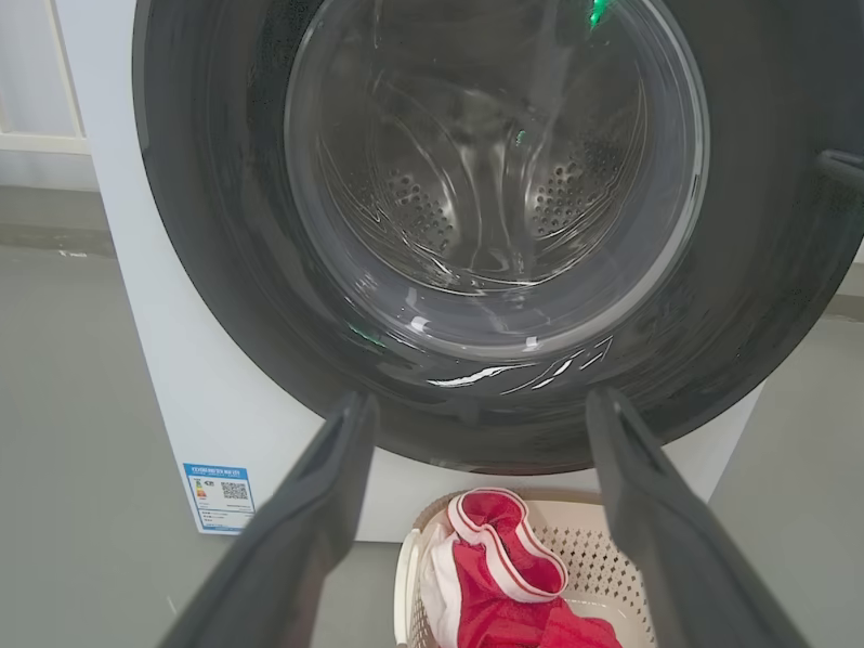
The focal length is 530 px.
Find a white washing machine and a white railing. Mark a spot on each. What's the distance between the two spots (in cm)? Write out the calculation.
White washing machine: pixel (473, 209), depth: about 46.2 cm
White railing: pixel (44, 144), depth: about 111.5 cm
Gap across the image: about 98.2 cm
Depth gap = 111.5 - 46.2 = 65.3 cm
Total distance = sqrt(gap across the image^2 + depth gap^2) = sqrt(98.2^2 + 65.3^2) = 117.9 cm
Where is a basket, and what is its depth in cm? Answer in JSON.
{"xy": [603, 594], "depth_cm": 58.4}
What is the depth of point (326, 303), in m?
0.44
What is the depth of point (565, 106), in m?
0.40
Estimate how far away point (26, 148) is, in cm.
111.5
